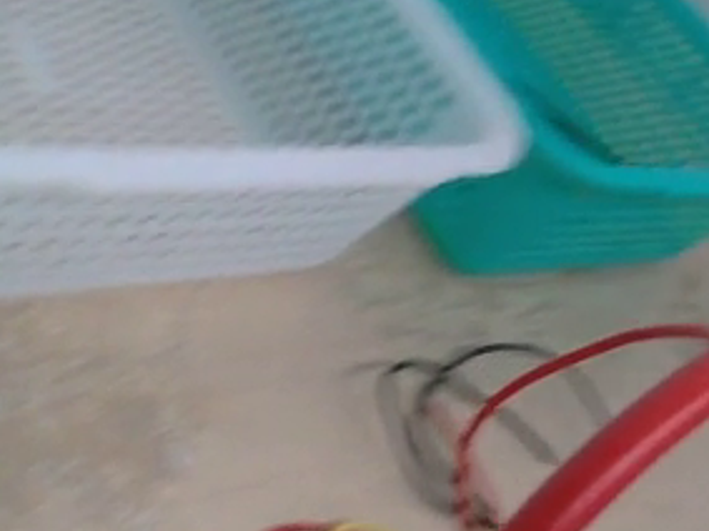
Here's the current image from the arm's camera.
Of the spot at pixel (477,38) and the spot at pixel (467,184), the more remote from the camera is the spot at pixel (477,38).
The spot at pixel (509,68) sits 68 centimeters from the camera.
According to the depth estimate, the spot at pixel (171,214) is 33 centimeters from the camera.
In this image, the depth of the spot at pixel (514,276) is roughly 52 centimeters.
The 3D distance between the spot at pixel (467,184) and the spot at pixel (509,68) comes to 25 centimeters.
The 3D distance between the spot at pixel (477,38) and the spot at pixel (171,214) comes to 41 centimeters.
